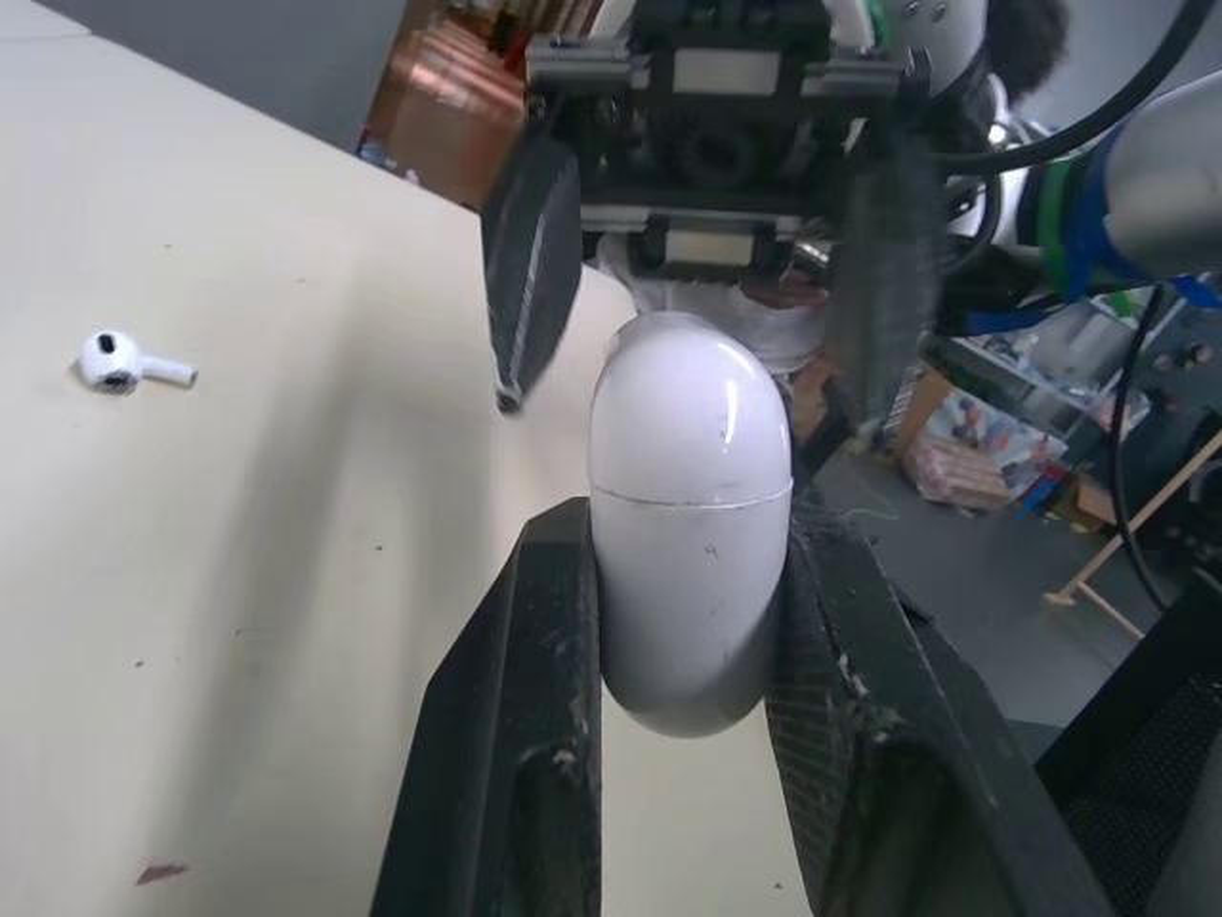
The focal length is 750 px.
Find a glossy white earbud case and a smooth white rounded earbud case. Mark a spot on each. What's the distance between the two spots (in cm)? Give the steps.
Glossy white earbud case: pixel (688, 554), depth ≈ 7.1 cm
Smooth white rounded earbud case: pixel (688, 461), depth ≈ 7.1 cm
Difference across the image ≈ 0.9 cm
Depth difference = 7.1 − 7.1 = 0.0 cm
Distance = √(difference across the image² + depth difference²) = √(0.9² + 0.0²) = 0.9 cm
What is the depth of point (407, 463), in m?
0.275
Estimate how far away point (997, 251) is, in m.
0.303
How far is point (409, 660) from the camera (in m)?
0.203
